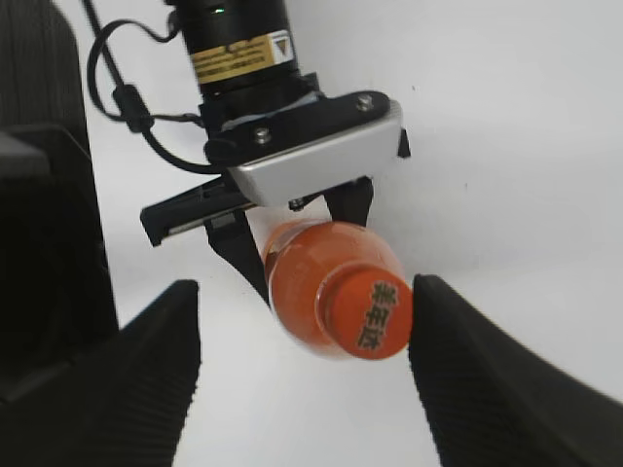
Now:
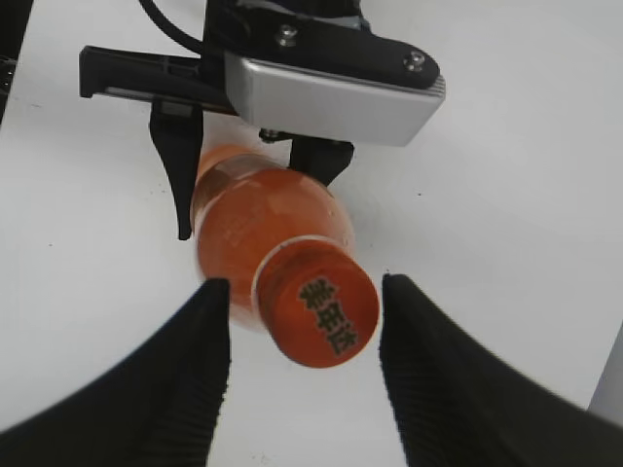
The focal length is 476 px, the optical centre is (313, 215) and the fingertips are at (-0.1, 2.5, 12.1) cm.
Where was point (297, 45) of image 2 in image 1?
[272, 137]
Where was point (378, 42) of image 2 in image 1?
[334, 102]
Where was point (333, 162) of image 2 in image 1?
[359, 199]
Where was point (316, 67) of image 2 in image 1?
[294, 144]
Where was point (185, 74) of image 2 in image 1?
[217, 192]
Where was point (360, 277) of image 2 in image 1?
[393, 281]
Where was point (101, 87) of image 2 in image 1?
[164, 232]
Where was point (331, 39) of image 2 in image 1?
[297, 118]
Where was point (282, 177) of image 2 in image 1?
[314, 232]
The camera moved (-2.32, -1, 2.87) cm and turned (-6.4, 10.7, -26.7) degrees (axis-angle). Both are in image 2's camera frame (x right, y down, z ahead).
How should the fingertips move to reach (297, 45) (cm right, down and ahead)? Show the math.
In image 1: (272, 137)
Lens distortion: small
With the camera's turn undone = (272, 137) rotated by (6.4, -10.7, 26.7) degrees = (236, 48)
Disparity in x = 236 - 297 = -61 px
Pixels from centre = 236 - 313 = -77 px
Depth = (focal length · move right - pixels from centre · move ahead) / disparity = (476 · (-2.32) - (-77) · 2.87) / (-61) = (-1104.32 - (-220.99)) / (-61) = -883.33 / (-61) = 14.5 cm
Right of the camera = (x - centre x) · depth / focal length = (297 - 313) · 14.5 / 476 = -0.5 cm
Down from the camera = (y - centre y) · depth / focal length = (45 - 215) · 14.5 / 476 = -5.2 cm
From the fingertips = (right, down, depth) - fingertips = (-0.5, -5.2, 14.5) - (-0.1, 2.5, 12.1) = (-0.4, -7.7, 2.4) cm
Would the fingertips close on that exact spot? no
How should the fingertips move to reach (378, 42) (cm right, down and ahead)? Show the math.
In image 1: (334, 102)
Lens distortion: small
With the camera's turn undone = (334, 102) rotated by (6.4, -10.7, 26.7) degrees = (310, 48)
Disparity in x = 310 - 378 = -68 px
Pixels from centre = 310 - 313 = -3 px
Depth = (focal length · move right - pixels from centre · move ahead) / disparity = (476 · (-2.32) - (-3) · 2.87) / (-68) = (-1104.32 - (-8.61)) / (-68) = -1095.71 / (-68) = 16.1 cm
Right of the camera = (x - centre x) · depth / focal length = (378 - 313) · 16.1 / 476 = 2.2 cm
Down from the camera = (y - centre y) · depth / focal length = (42 - 215) · 16.1 / 476 = -5.9 cm
From the fingertips = (right, down, depth) - fingertips = (2.2, -5.9, 16.1) - (-0.1, 2.5, 12.1) = (2.3, -8.4, 4.0) cm
Would the fingertips close on that exact spot? no
